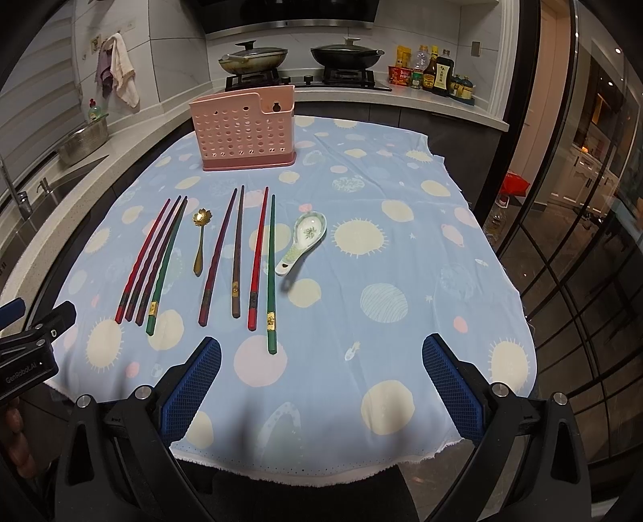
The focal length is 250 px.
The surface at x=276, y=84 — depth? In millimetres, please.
852 mm

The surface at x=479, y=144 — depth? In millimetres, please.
846 mm

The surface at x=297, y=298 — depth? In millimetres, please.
245 mm

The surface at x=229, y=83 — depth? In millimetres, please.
828 mm

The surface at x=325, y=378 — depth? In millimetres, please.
192 mm

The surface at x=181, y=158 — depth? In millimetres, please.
473 mm

